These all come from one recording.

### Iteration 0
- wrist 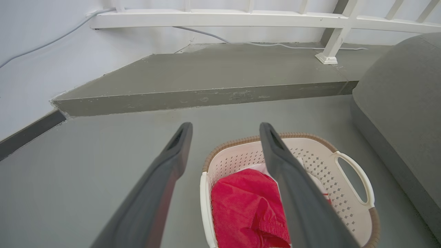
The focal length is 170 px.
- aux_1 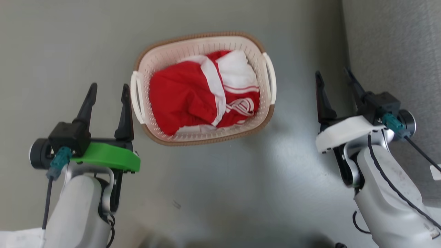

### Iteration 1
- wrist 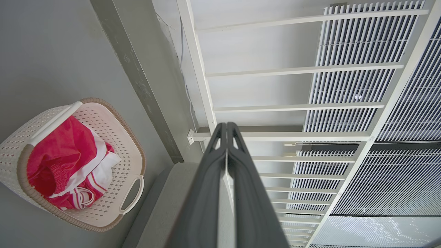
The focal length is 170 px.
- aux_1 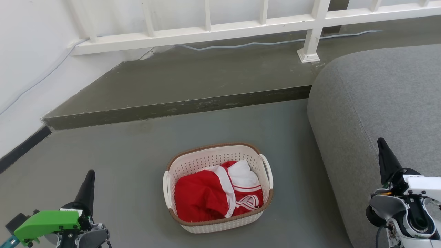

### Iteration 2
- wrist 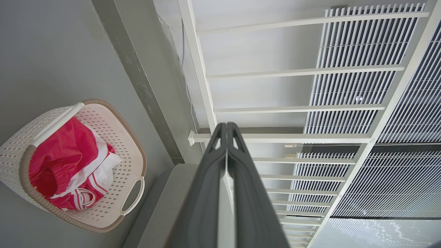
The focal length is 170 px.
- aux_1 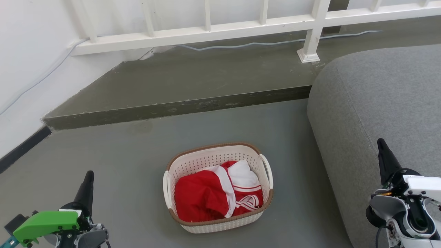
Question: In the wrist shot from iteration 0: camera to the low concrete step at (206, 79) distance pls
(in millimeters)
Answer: 585

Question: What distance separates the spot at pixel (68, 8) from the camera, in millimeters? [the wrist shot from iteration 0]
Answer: 402

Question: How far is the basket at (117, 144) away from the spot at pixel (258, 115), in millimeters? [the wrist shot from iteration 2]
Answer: 874

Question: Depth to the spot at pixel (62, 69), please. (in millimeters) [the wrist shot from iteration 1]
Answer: 414

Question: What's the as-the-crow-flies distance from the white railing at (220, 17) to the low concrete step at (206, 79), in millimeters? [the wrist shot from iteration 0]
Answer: 197

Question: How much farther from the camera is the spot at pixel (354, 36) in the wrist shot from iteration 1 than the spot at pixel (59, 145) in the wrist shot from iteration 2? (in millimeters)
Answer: 354

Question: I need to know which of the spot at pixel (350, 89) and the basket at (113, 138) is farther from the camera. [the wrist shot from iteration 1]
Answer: spot at pixel (350, 89)

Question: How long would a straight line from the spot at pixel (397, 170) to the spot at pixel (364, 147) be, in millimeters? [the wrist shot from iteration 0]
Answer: 112

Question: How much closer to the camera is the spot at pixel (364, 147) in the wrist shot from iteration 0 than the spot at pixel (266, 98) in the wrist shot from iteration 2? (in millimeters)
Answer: 565

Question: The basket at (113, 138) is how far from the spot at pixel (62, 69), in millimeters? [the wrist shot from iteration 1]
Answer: 216

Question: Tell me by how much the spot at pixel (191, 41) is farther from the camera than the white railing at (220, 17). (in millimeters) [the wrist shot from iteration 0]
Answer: 300

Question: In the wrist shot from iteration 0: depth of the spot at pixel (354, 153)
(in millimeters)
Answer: 494

